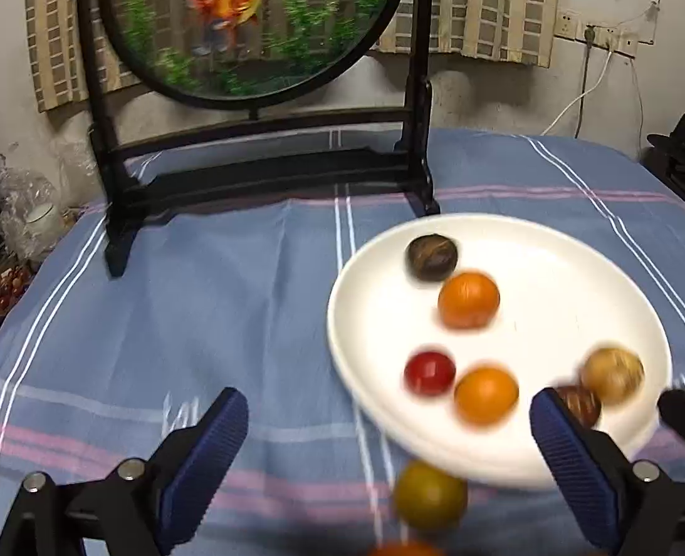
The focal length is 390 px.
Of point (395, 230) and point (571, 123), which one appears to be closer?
point (395, 230)

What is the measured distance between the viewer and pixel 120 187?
0.372 metres

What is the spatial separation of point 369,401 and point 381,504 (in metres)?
0.059

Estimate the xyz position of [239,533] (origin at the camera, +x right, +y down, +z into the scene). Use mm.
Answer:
(-61, 138, 171)

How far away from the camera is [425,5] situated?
0.986 ft

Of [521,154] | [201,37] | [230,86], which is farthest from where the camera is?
[521,154]

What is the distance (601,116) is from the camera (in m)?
0.946

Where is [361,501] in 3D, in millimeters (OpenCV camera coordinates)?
(7, 122, 185)

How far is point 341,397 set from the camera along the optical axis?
23.6 cm

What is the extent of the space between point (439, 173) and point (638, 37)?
3.485ft

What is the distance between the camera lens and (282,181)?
0.405 metres

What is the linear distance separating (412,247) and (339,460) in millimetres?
181

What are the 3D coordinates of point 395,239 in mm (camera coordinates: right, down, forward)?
(45, -33, 321)

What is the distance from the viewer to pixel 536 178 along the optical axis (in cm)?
43.8

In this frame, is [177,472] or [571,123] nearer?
[177,472]

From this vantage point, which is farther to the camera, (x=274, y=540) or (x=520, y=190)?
(x=520, y=190)

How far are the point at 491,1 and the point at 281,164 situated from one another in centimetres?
69.1

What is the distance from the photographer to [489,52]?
742 mm

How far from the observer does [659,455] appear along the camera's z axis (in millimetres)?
170

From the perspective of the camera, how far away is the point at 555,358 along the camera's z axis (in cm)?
24.5

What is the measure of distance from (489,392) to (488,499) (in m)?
0.064

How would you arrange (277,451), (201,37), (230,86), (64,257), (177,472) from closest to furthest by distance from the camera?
1. (177,472)
2. (277,451)
3. (201,37)
4. (230,86)
5. (64,257)

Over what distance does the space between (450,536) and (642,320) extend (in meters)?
0.220
